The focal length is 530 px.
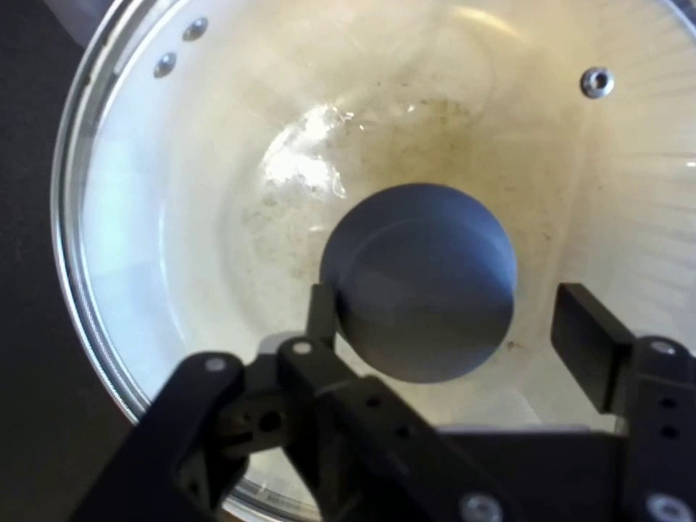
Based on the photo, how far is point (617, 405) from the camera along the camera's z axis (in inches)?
5.15

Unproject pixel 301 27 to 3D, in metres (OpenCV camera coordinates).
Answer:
(-0.019, -0.097, 0.221)

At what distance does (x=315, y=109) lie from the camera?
0.236 m

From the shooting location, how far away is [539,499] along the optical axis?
0.081m

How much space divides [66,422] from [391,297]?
236 millimetres

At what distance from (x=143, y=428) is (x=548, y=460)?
0.232 ft

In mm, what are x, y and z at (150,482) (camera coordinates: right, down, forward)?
(-31, 34, 83)

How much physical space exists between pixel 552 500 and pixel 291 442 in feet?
0.193

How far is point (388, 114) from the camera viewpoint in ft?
0.776

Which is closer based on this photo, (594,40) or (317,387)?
(317,387)

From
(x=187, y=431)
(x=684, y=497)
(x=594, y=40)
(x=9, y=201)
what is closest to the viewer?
(x=684, y=497)

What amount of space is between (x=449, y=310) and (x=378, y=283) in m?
0.022

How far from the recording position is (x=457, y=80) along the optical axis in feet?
0.763

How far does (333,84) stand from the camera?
9.20 inches

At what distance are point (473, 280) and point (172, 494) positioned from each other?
0.103 meters

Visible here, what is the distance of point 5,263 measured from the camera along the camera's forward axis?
0.918 feet

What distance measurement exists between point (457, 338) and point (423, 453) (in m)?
0.080

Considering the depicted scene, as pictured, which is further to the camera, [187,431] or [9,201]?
[9,201]

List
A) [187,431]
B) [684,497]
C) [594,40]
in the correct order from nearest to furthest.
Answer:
[684,497] < [187,431] < [594,40]

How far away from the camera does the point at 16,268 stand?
0.280m

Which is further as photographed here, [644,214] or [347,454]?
[644,214]

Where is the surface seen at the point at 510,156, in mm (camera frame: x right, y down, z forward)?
(72, -46, 234)

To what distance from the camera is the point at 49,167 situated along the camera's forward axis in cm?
26.8
